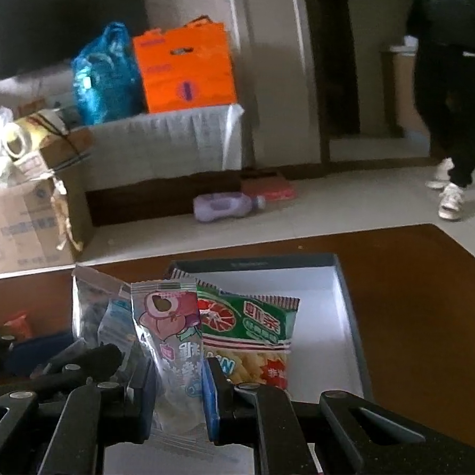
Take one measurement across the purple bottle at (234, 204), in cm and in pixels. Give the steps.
True size ≈ 35.1 cm
Endpoints: (194, 210), (266, 201)
Apparent size = √((266 − 194)² + (210 − 201)²) = 73 px
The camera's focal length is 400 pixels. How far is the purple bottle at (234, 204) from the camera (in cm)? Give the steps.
Distance = focal length × true size / apparent size = 400 × 35.1 / 73 = 192.3 cm
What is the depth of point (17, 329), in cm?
41.7
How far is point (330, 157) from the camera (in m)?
2.47
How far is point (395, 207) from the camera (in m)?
1.74
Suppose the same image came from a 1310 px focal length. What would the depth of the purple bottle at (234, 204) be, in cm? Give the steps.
Distance = focal length × true size / apparent size = 1310 × 35.1 / 73 = 629.9 cm
